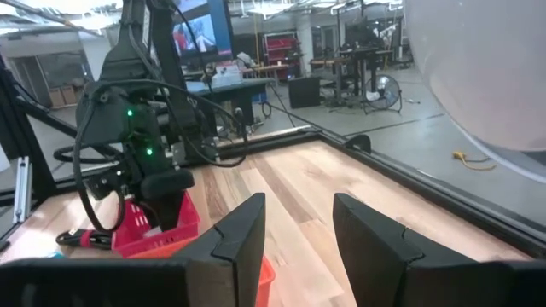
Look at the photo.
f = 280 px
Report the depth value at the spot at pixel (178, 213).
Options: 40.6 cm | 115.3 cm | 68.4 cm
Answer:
40.6 cm
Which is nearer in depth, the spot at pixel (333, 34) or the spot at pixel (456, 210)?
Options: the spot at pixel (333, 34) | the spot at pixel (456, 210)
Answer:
the spot at pixel (456, 210)
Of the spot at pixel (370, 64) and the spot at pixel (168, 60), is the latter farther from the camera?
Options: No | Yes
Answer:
No
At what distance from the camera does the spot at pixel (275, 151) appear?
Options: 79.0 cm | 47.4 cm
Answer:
79.0 cm
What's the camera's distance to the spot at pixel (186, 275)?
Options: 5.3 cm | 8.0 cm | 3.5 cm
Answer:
3.5 cm
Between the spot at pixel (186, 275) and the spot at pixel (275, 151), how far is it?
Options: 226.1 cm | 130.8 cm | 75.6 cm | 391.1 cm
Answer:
75.6 cm
